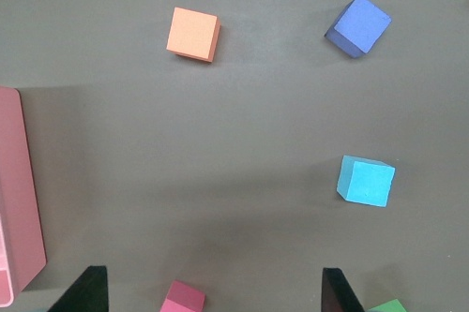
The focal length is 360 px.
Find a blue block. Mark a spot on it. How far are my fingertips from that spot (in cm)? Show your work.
Where the fingertips would meet: pixel (216, 276), depth ≈ 16.4 cm
Blue block: pixel (360, 24), depth ≈ 49.5 cm
Ahead = object depth − fingertip depth = 49.5 − 16.4 = 33.1 cm
Right of the fingertips ≈ 17.6 cm
Down from the fingertips ≈ -21.9 cm
Distance = √(ahead² + right² + down²) = √(33.1² + 17.6² + (-21.9)²) = 43.4 cm
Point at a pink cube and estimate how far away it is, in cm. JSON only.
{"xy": [181, 310], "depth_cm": 54.3}
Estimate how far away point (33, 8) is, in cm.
55.8
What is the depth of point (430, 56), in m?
0.556
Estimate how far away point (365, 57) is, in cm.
55.8
